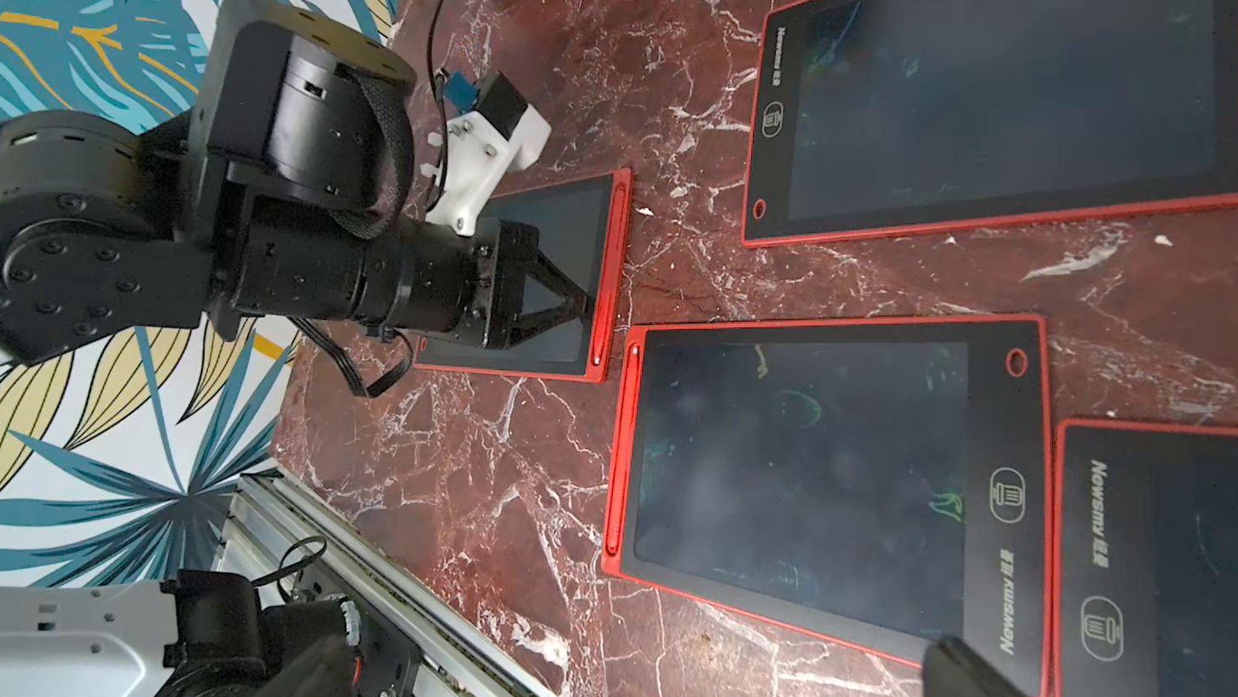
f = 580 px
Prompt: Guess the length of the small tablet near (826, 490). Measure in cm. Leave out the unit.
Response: 22.3

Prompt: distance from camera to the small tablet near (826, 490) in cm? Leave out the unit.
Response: 28.2

